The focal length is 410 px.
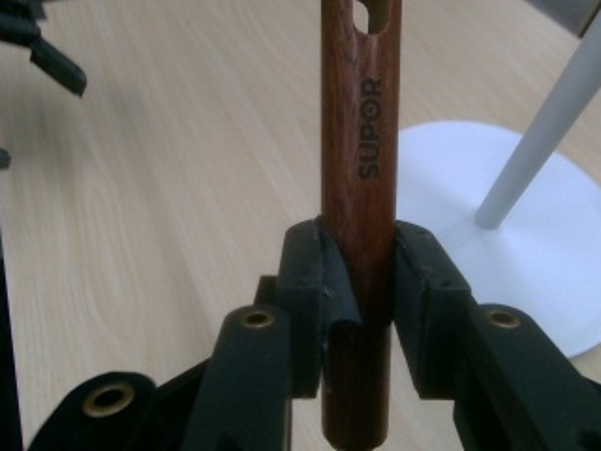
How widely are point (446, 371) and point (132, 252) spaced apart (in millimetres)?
253

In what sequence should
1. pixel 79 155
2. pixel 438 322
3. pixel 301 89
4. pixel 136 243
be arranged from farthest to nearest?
pixel 301 89 → pixel 79 155 → pixel 136 243 → pixel 438 322

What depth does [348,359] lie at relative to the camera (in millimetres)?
94

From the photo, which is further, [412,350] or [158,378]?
[158,378]

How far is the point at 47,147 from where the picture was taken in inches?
13.25

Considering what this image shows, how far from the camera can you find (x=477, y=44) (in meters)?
0.435

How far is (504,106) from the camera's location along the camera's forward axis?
1.246 ft

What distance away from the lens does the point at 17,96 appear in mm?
369

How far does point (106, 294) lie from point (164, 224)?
6.1 centimetres

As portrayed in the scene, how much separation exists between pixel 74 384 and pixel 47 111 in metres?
0.242

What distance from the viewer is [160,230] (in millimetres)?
296

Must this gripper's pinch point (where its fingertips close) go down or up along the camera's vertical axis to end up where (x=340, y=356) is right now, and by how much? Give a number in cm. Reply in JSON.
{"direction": "down", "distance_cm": 2.4}

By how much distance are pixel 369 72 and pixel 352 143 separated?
15mm

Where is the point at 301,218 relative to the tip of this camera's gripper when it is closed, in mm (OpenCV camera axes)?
(-12, -11, 191)

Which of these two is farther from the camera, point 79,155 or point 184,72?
point 184,72

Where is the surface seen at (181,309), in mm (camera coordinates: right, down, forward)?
(-76, 53, 263)

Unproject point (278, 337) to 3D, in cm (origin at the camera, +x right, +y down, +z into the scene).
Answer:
(-0.3, 1.8, 6.5)

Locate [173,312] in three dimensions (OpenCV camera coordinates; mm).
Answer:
(-80, 55, 262)

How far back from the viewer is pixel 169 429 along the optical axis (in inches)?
2.47

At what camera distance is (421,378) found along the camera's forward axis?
7.8 centimetres

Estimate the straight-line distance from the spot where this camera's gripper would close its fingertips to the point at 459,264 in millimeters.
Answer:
187

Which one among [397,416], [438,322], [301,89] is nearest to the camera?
[438,322]

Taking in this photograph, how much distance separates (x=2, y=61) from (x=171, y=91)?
0.551ft

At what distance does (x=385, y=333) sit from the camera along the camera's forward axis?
95 mm

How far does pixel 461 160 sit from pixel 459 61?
0.502ft

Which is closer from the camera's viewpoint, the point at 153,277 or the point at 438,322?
the point at 438,322

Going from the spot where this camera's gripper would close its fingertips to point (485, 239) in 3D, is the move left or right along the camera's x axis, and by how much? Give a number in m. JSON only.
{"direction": "right", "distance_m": 0.118}
